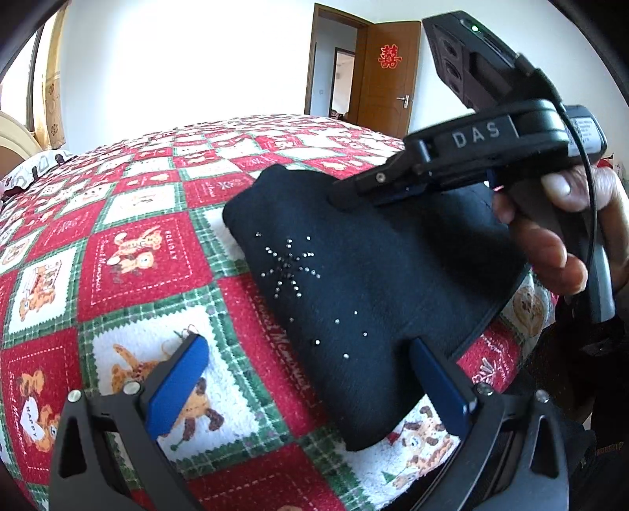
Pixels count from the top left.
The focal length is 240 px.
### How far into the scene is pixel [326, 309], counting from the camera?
Approx. 10.5 centimeters.

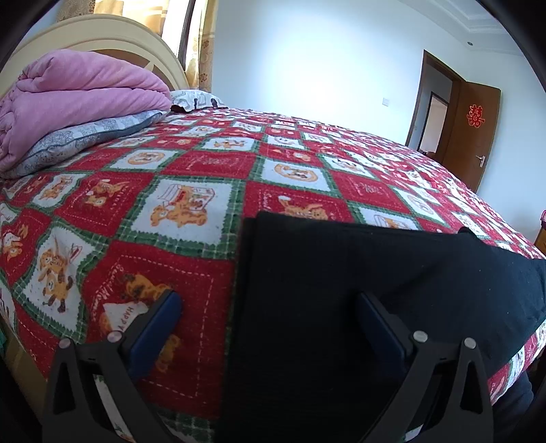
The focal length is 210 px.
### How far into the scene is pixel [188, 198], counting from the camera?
Approx. 16.3 centimeters.

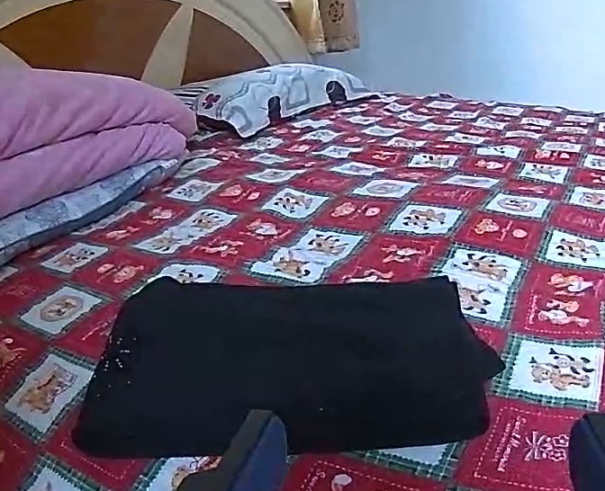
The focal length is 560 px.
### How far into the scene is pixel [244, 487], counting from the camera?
Approx. 8.7 centimeters.

